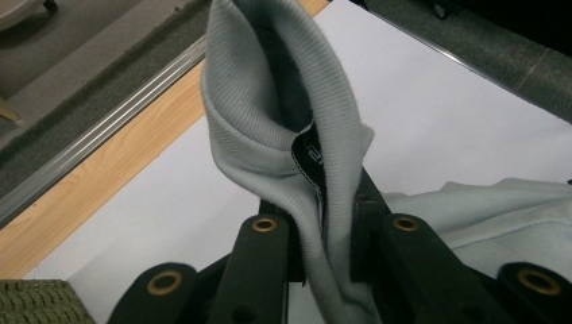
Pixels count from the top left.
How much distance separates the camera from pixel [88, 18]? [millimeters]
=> 1339
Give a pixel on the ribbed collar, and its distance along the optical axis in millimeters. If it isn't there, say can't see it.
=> [270, 128], 81 mm
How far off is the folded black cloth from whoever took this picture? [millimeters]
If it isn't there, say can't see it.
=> can't see it
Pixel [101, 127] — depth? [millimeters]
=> 1124
